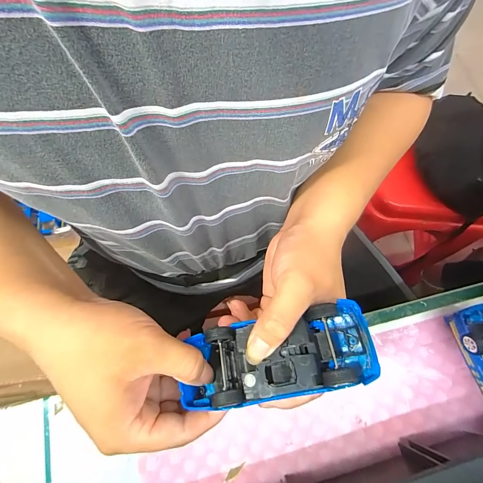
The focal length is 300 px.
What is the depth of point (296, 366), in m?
0.193
